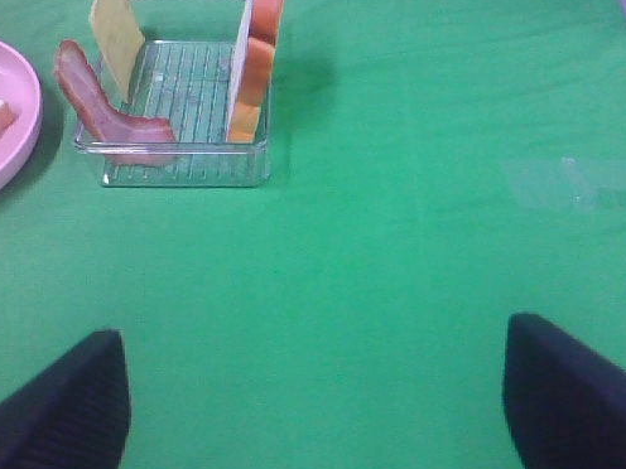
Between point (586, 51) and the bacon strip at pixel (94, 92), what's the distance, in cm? 42.2
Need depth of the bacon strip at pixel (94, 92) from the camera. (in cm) 44.4
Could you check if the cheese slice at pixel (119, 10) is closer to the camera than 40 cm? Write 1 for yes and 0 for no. 0
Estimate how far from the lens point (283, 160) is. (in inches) 18.8
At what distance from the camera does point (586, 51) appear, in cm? 56.4
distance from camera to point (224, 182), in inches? 18.1
